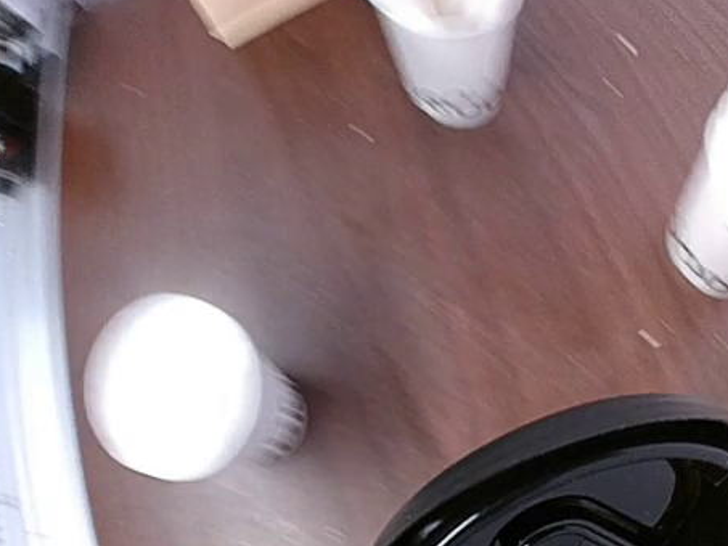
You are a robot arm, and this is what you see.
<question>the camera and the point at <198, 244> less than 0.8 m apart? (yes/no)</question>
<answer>Yes</answer>
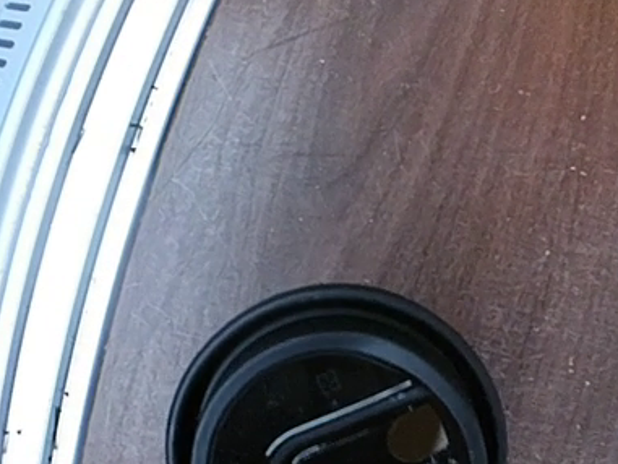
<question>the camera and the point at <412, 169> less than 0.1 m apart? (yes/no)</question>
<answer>No</answer>
